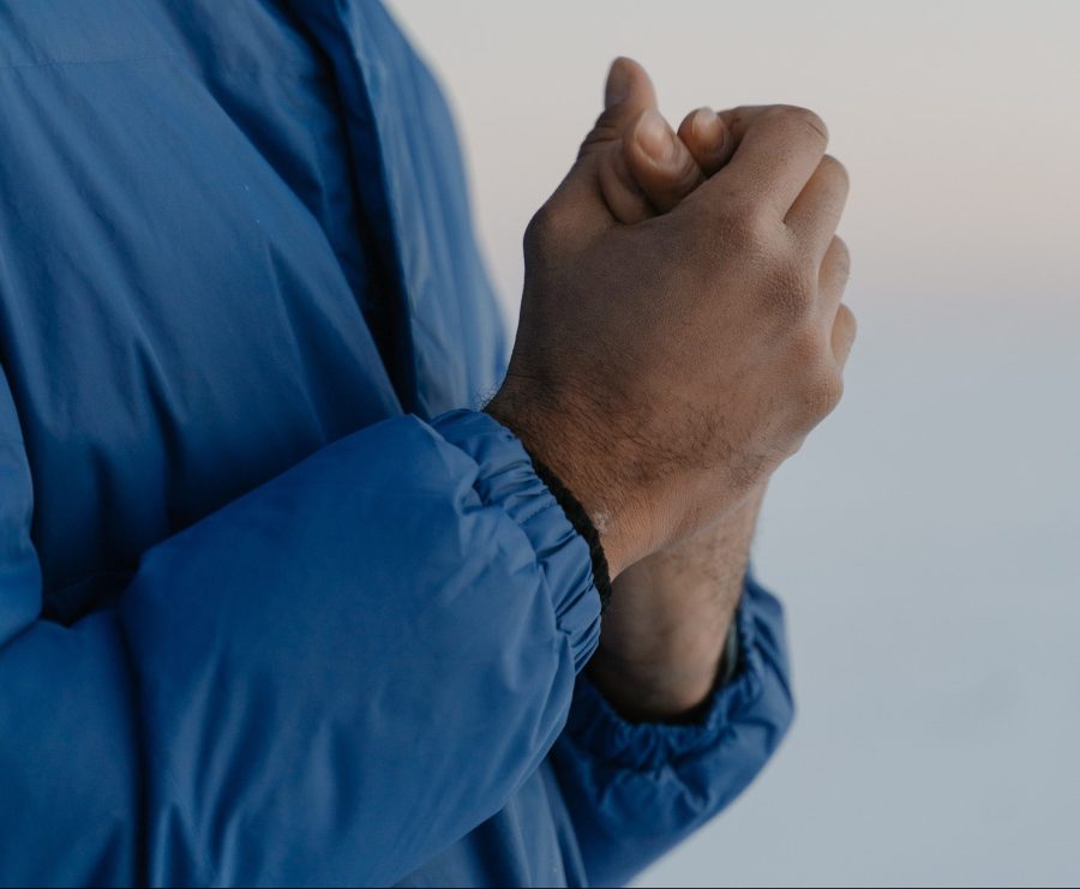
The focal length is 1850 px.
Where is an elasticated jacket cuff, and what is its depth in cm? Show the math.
Position in the image: (534, 521)
Opposite edges: (467, 410), (599, 636)
Size in pixels = √((599 − 467)² + (636 − 410)²) = 262 px
Actual size ≈ 7.6 cm
Depth = focal length × actual size ÷ size in pixels = 1850 × 7.6 ÷ 262 = 53.7 cm
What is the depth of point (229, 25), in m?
0.616
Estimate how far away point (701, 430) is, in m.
0.571
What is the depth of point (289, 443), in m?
0.592
